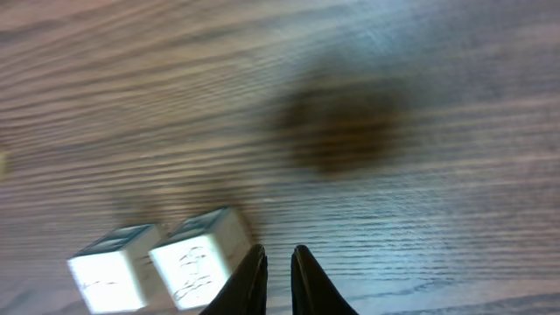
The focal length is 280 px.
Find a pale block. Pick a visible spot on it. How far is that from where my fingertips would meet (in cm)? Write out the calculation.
Where the fingertips would meet: pixel (276, 260), depth ≈ 9.5 cm
Pale block: pixel (197, 258), depth ≈ 11.4 cm
Forward = object depth - fingertip depth = 11.4 - 9.5 = 1.9 cm
Right of the fingertips ≈ -3.2 cm
Down from the fingertips ≈ 0.6 cm
Straight-line distance = √(forward² + right² + down²) = √(1.9² + (-3.2)² + 0.6²) = 3.8 cm
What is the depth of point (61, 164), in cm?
15.8
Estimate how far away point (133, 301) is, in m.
0.129
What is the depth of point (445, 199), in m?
0.113
